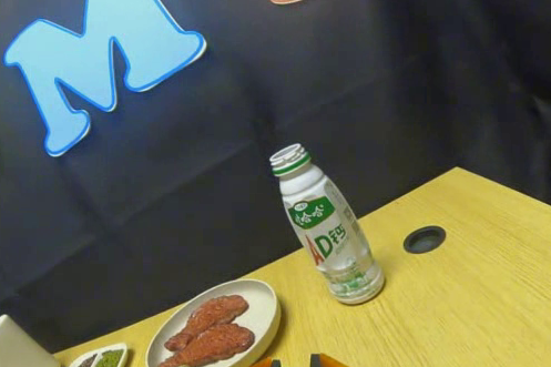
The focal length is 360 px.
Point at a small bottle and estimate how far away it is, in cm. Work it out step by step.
Location: (322, 216)
Opposite edges: (299, 239), (350, 209)
Size in pixels = √((350 − 299)² + (239 − 209)²) = 59 px
Real size ≈ 5.7 cm
Depth = focal length × real size / size in pixels = 360 × 5.7 / 59 = 34.8 cm
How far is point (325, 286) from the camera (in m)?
0.44
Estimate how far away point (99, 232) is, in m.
0.58
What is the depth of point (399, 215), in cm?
50.2
